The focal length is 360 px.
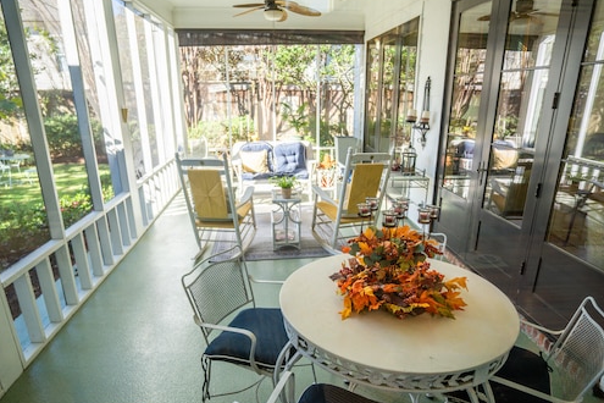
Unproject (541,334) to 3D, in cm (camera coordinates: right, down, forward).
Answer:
(148, 82, 214)

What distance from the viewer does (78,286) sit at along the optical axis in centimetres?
275

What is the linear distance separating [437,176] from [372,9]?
128 inches

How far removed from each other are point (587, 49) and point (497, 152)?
87 centimetres

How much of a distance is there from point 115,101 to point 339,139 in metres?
3.24

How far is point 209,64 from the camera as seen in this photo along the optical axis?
20.4 ft

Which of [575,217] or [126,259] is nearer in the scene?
[575,217]

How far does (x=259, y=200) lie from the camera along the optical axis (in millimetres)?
5320

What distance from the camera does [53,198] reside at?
7.83 feet

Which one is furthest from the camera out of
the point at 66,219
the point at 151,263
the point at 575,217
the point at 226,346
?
the point at 151,263

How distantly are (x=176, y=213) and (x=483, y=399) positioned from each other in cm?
421

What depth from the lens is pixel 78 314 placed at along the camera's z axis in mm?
2531

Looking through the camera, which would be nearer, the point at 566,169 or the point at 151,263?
the point at 566,169

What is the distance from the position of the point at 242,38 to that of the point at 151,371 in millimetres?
5311

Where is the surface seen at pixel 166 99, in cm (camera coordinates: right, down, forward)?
(-203, -151, 558)

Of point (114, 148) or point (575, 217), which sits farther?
point (114, 148)

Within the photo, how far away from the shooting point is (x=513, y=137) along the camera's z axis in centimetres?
247

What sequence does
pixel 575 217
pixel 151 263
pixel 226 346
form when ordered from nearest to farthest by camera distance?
pixel 226 346 < pixel 575 217 < pixel 151 263

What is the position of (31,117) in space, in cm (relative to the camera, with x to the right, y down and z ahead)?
(-164, -50, 227)

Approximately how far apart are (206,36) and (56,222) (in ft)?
14.6

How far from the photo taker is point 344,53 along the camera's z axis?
626 centimetres

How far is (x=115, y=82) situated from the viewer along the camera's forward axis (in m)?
3.38

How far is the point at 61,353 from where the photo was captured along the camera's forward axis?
83.6 inches
